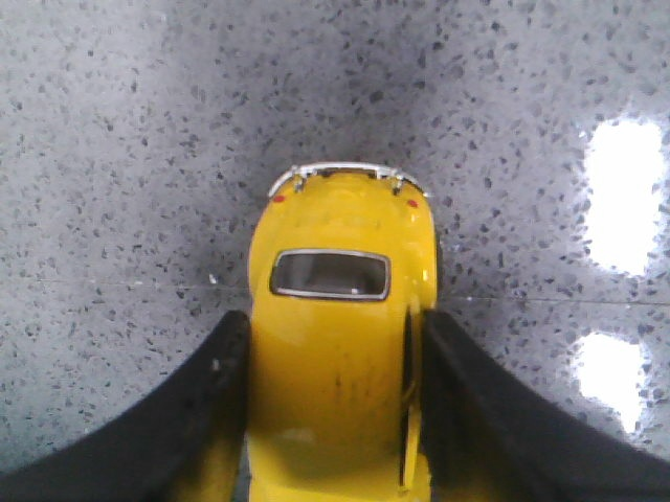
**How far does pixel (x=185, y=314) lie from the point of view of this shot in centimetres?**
15.6

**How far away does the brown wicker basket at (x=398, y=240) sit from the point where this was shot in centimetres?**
no brown wicker basket visible

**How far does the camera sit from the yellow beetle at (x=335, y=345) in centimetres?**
9.5

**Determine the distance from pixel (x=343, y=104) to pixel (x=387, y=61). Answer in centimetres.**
1.5

